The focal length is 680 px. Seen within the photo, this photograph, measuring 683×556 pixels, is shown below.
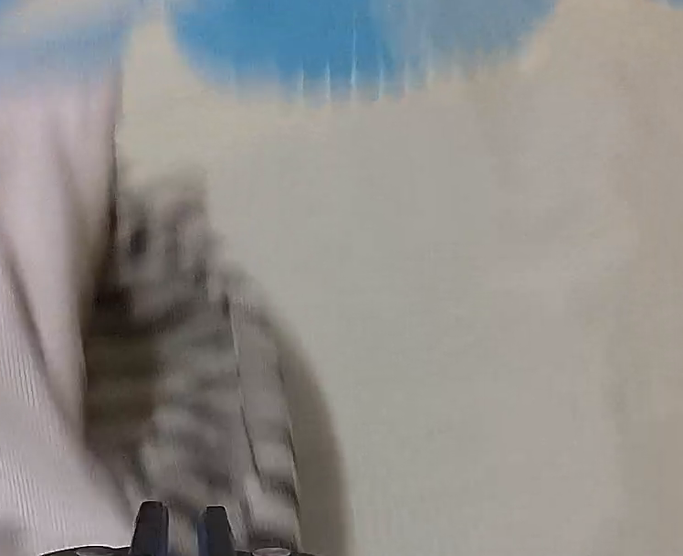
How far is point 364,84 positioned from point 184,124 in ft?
0.325

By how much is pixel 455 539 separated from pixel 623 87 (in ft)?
0.829

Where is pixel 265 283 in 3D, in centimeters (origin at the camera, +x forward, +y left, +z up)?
(28.8, 3.2, -0.2)

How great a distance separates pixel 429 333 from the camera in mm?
264

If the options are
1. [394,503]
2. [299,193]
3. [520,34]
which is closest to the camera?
[394,503]

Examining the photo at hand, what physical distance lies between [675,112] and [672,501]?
8.07 inches

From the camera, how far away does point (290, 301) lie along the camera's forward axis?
28.1 centimetres

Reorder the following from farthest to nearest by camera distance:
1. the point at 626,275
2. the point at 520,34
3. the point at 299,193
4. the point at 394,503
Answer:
the point at 520,34
the point at 299,193
the point at 626,275
the point at 394,503

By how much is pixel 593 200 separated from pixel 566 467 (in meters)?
0.126

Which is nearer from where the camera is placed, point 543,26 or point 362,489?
point 362,489

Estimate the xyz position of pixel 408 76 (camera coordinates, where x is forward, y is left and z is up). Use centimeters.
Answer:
(35.9, -3.9, 10.8)

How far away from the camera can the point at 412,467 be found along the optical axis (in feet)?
0.763

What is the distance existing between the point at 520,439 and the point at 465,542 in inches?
1.66

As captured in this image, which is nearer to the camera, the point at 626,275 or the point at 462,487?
the point at 462,487

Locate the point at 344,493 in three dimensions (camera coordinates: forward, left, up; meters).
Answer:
(0.230, -0.003, -0.074)

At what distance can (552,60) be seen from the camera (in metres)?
0.356

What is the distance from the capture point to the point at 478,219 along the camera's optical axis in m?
0.295

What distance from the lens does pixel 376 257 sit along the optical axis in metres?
0.289

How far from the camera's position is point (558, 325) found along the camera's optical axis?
260mm

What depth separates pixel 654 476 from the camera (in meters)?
0.220

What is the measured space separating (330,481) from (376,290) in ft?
0.269

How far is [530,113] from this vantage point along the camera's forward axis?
333mm
